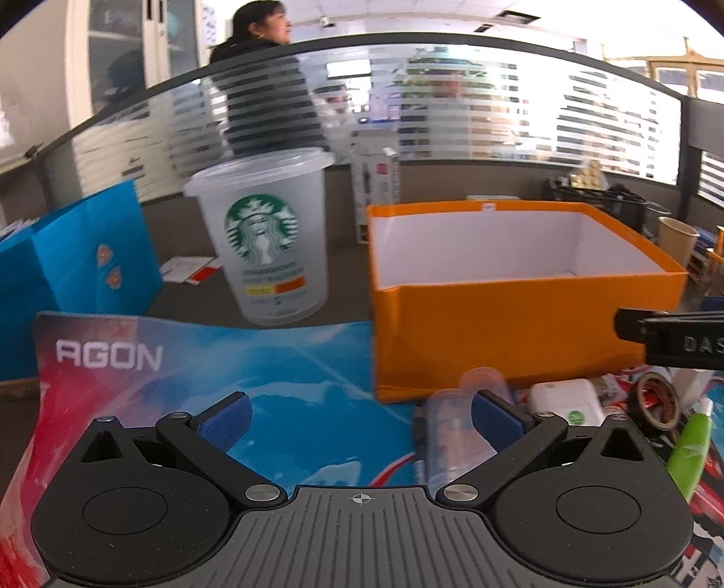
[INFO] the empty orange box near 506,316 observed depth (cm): 21
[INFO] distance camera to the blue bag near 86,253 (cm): 29
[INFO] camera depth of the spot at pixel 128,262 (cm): 39
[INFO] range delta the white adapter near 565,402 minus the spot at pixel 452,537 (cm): 16
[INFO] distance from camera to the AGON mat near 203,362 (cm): 31
